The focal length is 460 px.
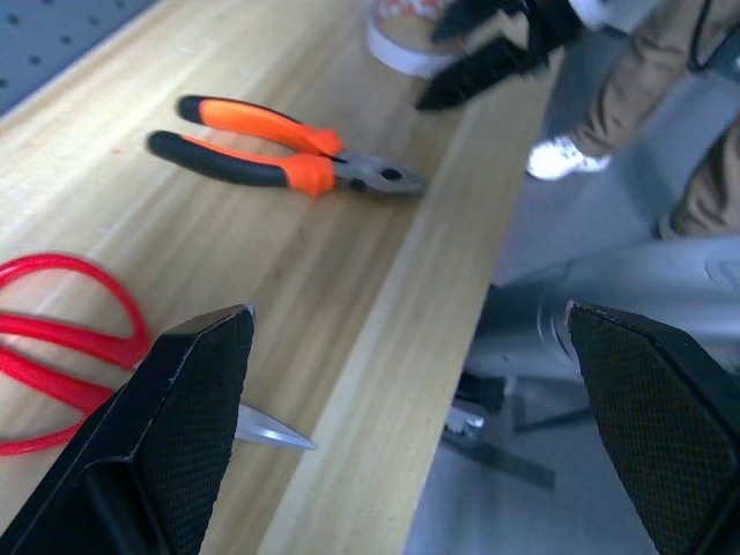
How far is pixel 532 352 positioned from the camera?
384 mm

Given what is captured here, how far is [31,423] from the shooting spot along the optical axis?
0.617ft

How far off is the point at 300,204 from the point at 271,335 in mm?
83

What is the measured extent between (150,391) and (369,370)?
0.165 m

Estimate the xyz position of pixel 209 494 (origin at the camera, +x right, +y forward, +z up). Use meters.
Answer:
(-0.027, 0.077, -0.036)

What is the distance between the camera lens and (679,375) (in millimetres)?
68

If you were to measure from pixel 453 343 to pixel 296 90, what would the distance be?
0.202 meters

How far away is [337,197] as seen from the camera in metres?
0.273

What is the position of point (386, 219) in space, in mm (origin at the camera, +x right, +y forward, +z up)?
(12, 271, 37)

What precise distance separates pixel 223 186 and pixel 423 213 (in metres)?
0.119

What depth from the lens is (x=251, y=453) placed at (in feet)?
0.647

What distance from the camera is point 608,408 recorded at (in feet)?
0.287

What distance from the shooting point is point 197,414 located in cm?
7.3

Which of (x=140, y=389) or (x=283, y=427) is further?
(x=283, y=427)

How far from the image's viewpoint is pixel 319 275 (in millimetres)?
245

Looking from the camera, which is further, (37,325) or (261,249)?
(261,249)

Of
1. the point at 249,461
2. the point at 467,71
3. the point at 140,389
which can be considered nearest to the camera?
the point at 140,389

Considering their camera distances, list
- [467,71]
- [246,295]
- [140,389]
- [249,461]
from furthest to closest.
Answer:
[467,71] > [246,295] > [249,461] > [140,389]

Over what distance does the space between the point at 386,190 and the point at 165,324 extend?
0.455 feet

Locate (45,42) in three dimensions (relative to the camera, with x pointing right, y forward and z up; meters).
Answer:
(-0.202, 0.283, 0.150)

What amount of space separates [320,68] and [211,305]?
199 millimetres

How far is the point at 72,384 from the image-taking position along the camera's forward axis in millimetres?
191

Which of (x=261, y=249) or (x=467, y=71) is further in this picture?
(x=467, y=71)
